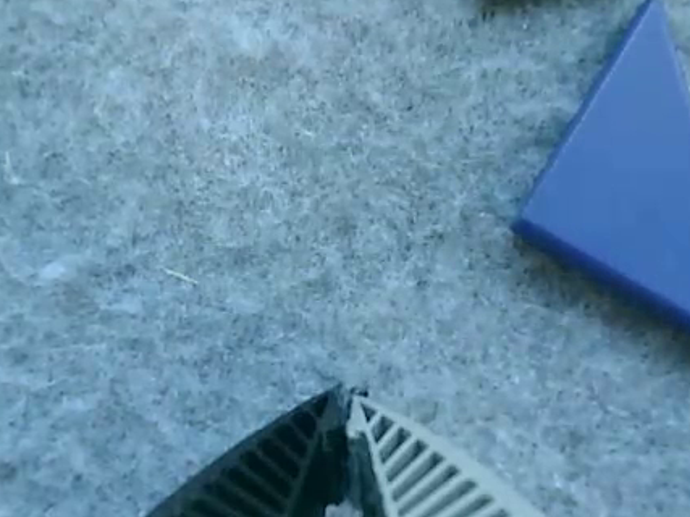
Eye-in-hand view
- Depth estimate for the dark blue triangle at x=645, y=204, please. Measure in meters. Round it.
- around 0.12 meters
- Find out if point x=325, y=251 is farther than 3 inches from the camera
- yes
